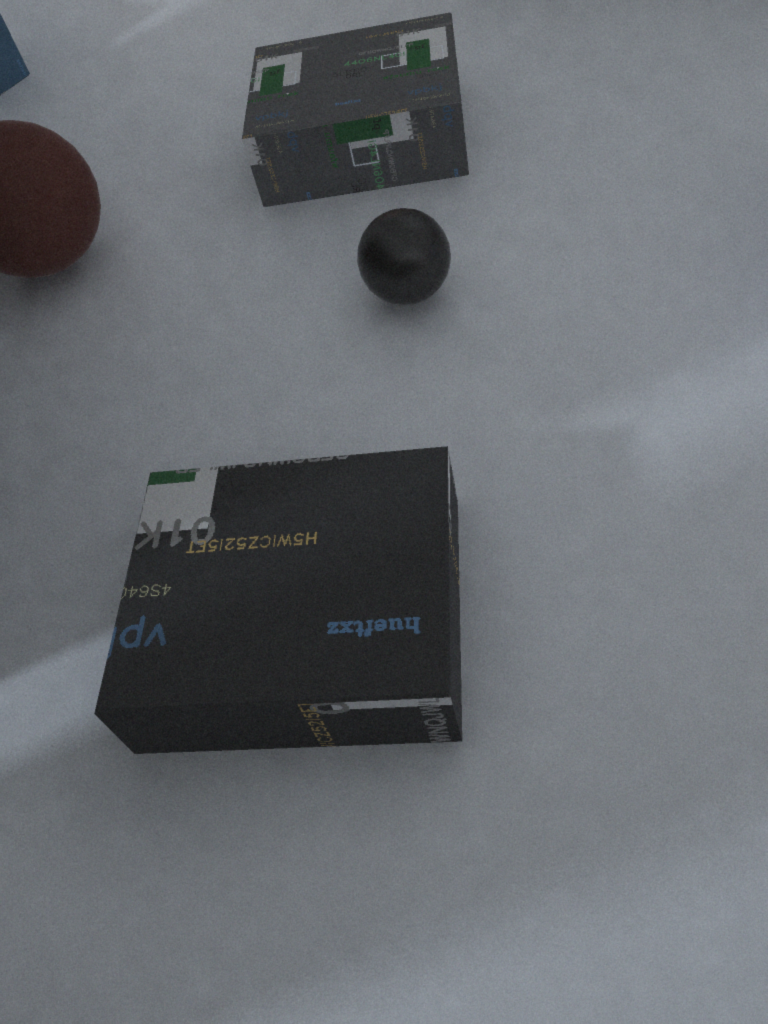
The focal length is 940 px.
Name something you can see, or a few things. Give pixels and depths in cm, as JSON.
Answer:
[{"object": "ball", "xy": [403, 256], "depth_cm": 30.1}]

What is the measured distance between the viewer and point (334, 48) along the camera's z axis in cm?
37.8

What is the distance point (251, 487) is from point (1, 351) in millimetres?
154

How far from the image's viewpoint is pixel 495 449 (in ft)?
0.920

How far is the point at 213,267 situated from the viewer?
0.358 meters

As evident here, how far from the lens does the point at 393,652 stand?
21.5 centimetres

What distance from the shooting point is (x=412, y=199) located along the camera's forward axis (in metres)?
0.361

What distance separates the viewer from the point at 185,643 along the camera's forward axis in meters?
0.227

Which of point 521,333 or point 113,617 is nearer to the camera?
point 113,617

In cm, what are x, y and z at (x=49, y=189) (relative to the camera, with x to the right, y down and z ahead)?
(-12.0, -11.5, 33.4)

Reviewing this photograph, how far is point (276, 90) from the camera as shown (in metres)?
0.366

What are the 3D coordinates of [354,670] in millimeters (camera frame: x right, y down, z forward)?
(-7, 36, 214)

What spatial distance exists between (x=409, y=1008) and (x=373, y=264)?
0.215m

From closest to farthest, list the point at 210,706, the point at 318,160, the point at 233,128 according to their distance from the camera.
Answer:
the point at 210,706
the point at 318,160
the point at 233,128

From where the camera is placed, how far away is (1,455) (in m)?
0.316

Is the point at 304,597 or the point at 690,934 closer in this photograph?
the point at 690,934

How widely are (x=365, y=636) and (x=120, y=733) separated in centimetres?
6.6

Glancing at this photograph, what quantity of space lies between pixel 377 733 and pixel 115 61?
39.9 centimetres
